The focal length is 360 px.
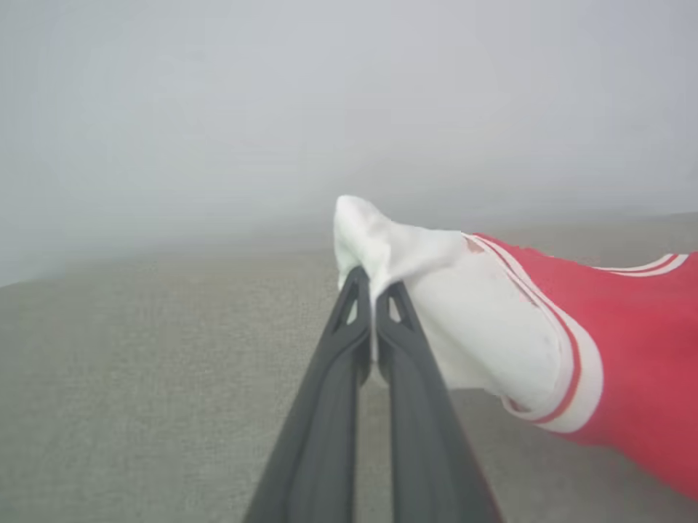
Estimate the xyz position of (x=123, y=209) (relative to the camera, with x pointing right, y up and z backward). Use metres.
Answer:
(-0.310, 0.072, -0.517)

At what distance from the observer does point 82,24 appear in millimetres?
372

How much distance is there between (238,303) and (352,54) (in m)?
0.310

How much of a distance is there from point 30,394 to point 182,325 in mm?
111

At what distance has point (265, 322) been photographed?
32.4 cm

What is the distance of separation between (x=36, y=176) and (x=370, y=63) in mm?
444

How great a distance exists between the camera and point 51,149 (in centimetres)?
45.5

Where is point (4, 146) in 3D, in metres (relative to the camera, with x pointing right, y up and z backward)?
(-0.412, 0.138, -0.446)

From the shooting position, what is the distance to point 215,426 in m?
0.255

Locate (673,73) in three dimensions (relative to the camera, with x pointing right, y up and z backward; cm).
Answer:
(48.0, 28.1, -45.3)

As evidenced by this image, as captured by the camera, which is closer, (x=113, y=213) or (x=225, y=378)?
(x=225, y=378)

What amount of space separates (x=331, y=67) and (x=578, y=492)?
1.524 ft

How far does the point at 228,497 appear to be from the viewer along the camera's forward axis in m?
0.222

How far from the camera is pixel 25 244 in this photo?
54.1cm

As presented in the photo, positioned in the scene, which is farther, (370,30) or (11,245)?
(11,245)

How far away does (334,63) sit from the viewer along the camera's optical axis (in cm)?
41.6

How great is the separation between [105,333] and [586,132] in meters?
0.656

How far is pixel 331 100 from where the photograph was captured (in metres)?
0.444

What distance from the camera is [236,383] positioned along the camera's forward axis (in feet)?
0.915

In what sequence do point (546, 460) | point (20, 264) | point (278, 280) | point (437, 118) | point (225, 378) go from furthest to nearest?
point (20, 264) > point (437, 118) > point (278, 280) > point (225, 378) > point (546, 460)

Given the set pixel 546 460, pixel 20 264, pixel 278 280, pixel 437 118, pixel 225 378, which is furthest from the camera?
pixel 20 264

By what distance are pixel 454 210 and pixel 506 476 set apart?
42.4 cm

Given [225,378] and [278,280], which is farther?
[278,280]
